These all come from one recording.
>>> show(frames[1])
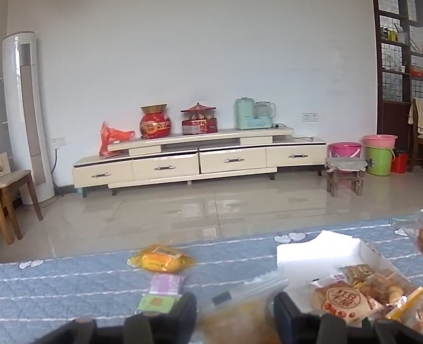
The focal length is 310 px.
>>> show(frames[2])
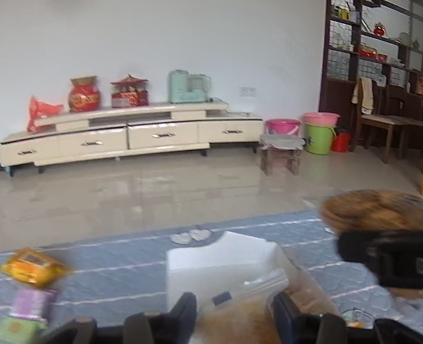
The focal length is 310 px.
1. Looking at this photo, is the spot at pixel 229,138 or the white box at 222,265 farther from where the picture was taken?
The spot at pixel 229,138
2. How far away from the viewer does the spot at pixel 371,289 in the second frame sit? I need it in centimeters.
36 centimeters
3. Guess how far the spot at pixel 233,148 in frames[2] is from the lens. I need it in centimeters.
277 centimeters
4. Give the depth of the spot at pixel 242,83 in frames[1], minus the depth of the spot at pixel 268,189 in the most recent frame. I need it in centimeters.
70 centimeters
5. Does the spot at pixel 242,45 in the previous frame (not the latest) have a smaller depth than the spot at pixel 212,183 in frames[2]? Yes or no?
No
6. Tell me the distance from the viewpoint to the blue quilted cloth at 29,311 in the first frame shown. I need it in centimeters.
42 centimeters
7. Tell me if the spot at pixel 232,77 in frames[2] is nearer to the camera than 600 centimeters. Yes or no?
Yes
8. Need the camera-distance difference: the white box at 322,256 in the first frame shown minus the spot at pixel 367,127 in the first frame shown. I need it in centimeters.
-229 centimeters
